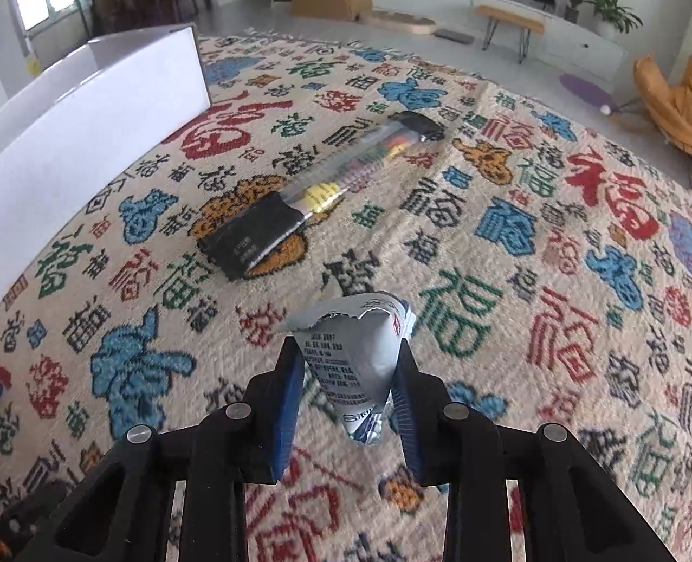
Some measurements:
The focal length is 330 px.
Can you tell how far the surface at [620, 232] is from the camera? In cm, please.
21.4
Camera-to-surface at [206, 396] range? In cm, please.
15.7
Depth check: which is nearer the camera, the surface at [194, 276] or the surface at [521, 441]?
surface at [521, 441]
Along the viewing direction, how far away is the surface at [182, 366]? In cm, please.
16.5
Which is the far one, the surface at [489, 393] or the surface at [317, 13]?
surface at [317, 13]
